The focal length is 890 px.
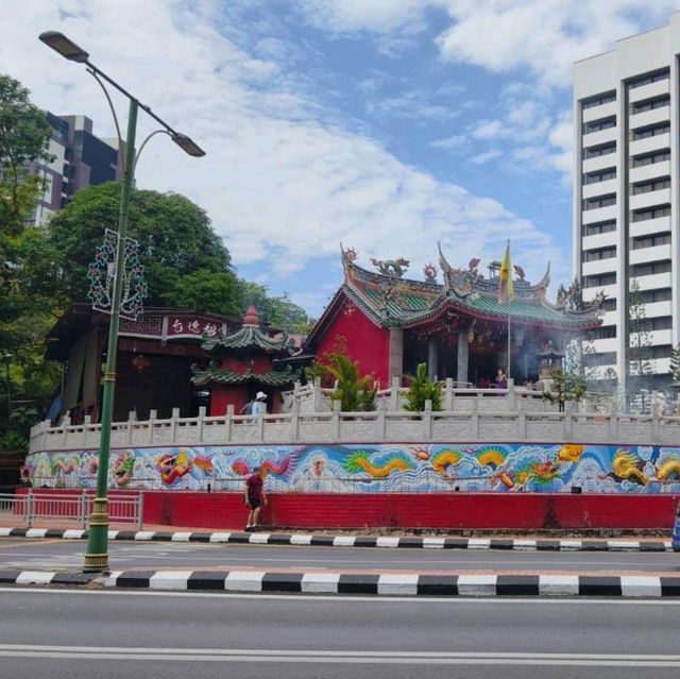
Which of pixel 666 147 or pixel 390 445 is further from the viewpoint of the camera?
pixel 666 147

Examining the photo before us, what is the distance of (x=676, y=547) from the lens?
13.9m

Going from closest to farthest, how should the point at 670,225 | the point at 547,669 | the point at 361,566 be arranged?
the point at 547,669 → the point at 361,566 → the point at 670,225

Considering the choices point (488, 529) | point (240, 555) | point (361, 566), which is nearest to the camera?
point (361, 566)

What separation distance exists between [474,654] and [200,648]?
2.05 m

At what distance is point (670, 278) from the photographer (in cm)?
6228

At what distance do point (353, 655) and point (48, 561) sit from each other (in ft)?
29.8

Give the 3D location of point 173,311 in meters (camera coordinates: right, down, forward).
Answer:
(-6.68, -1.11, 35.88)

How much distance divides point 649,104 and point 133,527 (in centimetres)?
5562

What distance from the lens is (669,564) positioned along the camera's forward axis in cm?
1410

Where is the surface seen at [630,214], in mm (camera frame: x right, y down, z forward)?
(21392, -9229, 65750)

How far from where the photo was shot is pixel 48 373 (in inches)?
1876

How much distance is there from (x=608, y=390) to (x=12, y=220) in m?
33.1

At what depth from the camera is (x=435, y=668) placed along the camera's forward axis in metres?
6.11

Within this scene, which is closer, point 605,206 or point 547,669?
point 547,669

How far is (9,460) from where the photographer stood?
125 ft

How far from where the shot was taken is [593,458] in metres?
22.5

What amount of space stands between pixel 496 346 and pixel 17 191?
79.0 feet

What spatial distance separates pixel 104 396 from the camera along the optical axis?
1266cm

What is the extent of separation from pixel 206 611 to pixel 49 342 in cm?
3538

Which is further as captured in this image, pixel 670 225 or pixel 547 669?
pixel 670 225

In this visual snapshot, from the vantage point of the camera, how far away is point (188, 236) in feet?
145

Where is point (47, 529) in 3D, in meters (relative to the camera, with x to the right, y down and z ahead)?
(-7.10, 4.61, 21.67)
